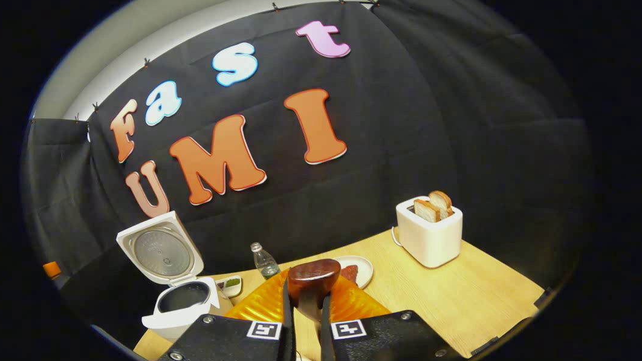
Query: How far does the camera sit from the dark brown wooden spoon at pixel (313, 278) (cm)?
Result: Estimated at 9.2 centimeters.
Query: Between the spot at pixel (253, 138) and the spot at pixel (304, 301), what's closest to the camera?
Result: The spot at pixel (304, 301) is in front.
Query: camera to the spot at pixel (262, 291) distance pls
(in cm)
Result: It's roughly 9.8 centimeters from the lens.
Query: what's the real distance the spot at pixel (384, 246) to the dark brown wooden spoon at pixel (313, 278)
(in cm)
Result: 63.0 centimeters
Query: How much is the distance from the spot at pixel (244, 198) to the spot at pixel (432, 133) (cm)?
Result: approx 83.2 centimeters
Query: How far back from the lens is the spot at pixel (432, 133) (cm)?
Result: I'd say 71.6 centimeters.
